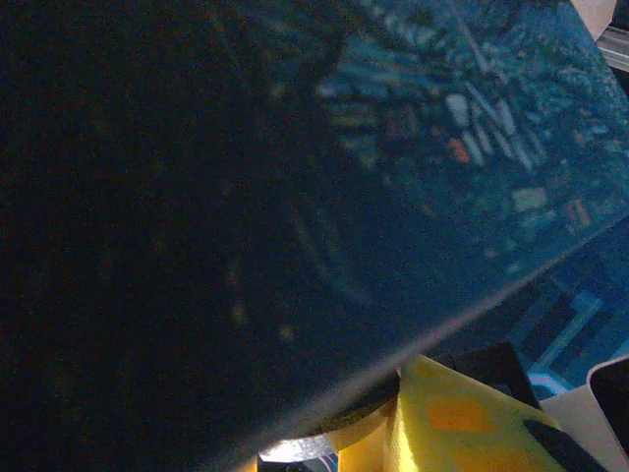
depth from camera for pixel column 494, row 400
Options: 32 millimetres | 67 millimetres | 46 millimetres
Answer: 67 millimetres
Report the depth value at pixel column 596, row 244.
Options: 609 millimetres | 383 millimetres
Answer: 609 millimetres
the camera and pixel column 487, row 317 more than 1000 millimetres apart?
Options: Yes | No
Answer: No
